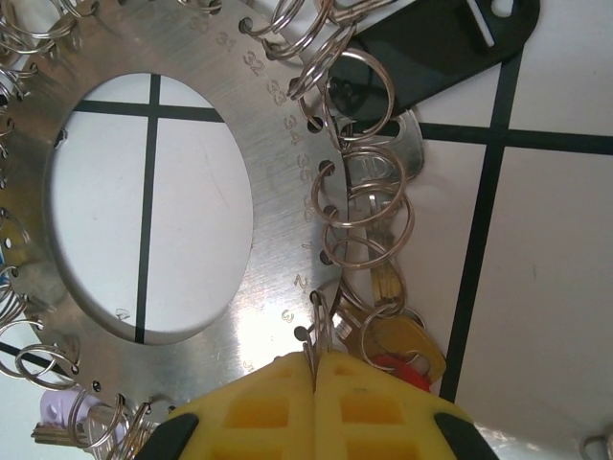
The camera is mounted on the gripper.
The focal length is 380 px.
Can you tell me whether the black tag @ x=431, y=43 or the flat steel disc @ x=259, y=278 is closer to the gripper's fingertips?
The flat steel disc
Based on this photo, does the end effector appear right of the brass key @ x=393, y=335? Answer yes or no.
No
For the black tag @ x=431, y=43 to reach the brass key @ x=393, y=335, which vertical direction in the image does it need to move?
Down
